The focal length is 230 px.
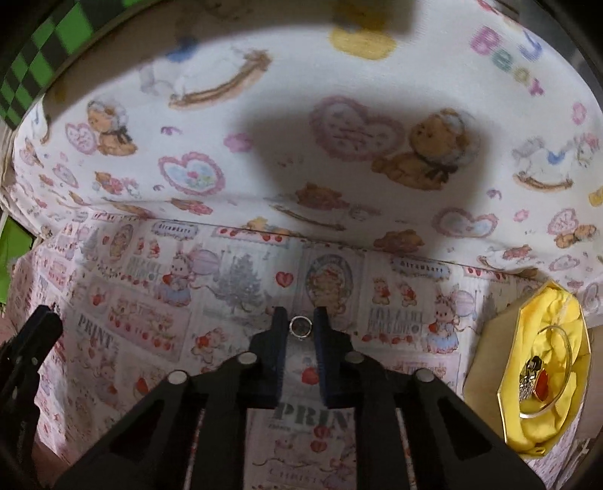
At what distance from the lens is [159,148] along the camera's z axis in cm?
7.9

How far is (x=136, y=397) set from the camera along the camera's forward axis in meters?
0.104

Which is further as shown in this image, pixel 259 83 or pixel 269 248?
pixel 269 248

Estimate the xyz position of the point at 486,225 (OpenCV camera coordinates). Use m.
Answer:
(0.093, -0.014, 0.087)

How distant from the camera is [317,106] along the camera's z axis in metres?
0.057

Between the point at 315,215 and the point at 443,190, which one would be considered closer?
the point at 443,190

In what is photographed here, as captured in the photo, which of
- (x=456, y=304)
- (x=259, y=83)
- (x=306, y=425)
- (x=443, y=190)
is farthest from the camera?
(x=456, y=304)

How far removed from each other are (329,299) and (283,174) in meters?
0.075

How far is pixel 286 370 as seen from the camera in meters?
0.116

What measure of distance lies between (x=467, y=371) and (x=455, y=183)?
120 millimetres

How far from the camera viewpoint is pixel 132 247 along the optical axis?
14.9cm

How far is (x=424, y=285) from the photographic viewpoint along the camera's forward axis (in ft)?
0.421

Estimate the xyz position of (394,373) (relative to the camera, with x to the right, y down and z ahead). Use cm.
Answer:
(3.5, 4.4, 7.2)

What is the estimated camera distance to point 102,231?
0.163 m

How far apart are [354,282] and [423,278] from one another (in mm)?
45

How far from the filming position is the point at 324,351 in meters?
0.086

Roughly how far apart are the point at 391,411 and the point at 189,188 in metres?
0.127
